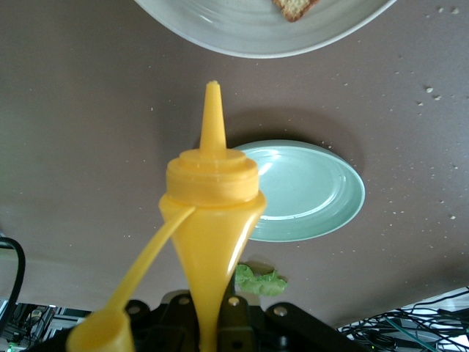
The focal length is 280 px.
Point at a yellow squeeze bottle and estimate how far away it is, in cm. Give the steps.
Position in the image: (212, 177)
Edges: (180, 226), (265, 201)
Size in the image = √((265 − 180)² + (226 − 201)²) = 89 px
Actual size ≈ 3.6 cm
Depth = focal length × actual size / size in the image = 280 × 3.6 / 89 = 11.3 cm
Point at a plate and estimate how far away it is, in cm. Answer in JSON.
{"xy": [313, 191], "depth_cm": 34.7}
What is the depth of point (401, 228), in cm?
41.2
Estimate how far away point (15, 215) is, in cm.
46.7
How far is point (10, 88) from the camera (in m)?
0.262
